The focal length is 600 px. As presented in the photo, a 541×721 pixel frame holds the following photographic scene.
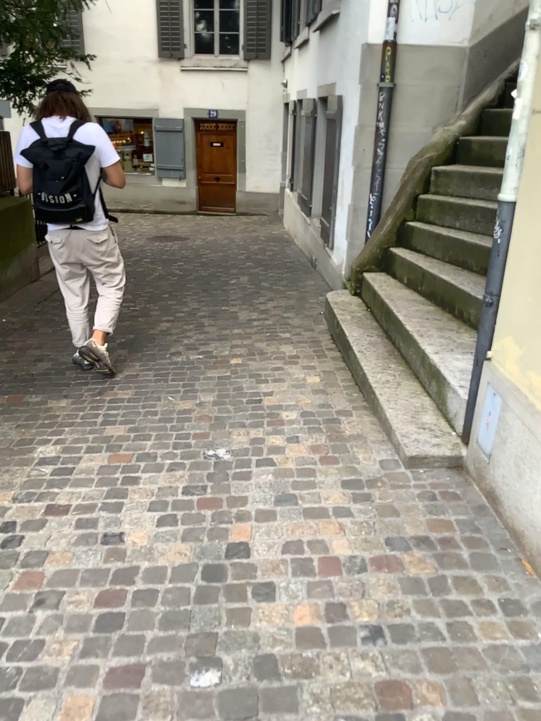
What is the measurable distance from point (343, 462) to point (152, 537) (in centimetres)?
95

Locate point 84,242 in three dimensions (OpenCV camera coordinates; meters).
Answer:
(-1.13, -0.67, 3.63)

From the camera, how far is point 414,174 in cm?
475

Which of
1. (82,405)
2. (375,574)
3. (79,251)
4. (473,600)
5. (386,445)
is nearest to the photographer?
(473,600)

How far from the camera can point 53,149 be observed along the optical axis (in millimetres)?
3314

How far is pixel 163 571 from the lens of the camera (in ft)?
6.76

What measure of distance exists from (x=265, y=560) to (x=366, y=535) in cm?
40

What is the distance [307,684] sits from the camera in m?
1.60

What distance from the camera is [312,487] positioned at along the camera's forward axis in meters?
2.55

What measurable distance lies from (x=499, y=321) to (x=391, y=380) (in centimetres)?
103

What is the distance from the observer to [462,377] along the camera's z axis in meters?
2.92

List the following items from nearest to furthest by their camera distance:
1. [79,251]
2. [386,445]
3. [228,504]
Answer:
[228,504], [386,445], [79,251]

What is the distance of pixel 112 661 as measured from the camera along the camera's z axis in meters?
1.69

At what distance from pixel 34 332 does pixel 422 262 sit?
3.11 m

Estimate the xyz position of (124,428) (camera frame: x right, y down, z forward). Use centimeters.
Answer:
(-76, 40, 313)

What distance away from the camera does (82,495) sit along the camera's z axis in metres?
2.53

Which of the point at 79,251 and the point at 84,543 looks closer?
the point at 84,543

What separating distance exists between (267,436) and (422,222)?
252 cm

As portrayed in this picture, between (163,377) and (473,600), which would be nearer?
(473,600)

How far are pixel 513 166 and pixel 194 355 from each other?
99.8 inches

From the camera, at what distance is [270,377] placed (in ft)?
12.3

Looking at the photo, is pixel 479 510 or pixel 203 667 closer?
pixel 203 667

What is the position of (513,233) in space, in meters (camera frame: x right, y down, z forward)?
(0.91, -0.45, 2.24)
